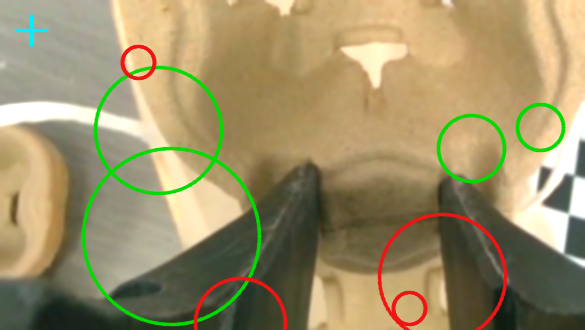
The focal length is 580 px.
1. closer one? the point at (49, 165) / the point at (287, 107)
point at (287, 107)
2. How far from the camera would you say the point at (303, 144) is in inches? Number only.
5.9
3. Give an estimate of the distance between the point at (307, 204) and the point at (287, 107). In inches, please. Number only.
1.5
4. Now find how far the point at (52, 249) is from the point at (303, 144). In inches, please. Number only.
11.3
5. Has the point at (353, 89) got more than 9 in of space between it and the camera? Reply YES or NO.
NO
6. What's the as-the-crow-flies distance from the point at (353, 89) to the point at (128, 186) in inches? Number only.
13.3
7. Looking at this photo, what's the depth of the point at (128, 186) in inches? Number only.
18.1
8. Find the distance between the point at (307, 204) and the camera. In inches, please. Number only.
4.8
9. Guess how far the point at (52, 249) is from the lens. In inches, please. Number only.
15.3
